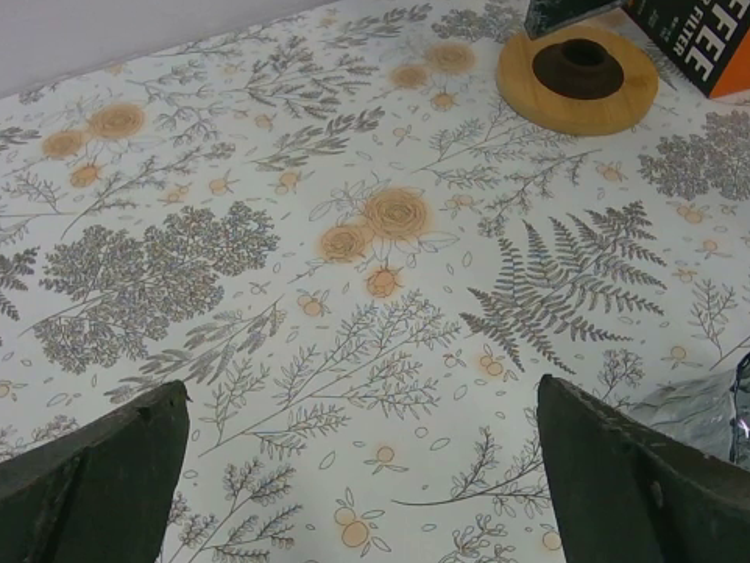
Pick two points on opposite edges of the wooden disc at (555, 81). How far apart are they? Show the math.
Actual size ≈ 12.0 cm
Edges: (498, 81), (657, 81)
Size in the image = 657 - 498 = 159 px
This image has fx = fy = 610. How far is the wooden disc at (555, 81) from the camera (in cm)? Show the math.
Depth = focal length × actual size / size in the image = 610 × 12.0 / 159 = 46.0 cm
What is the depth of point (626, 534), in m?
0.10
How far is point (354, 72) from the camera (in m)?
0.48
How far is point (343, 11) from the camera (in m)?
0.52
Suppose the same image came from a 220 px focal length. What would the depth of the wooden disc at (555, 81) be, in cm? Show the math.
Depth = focal length × actual size / size in the image = 220 × 12.0 / 159 = 16.6 cm
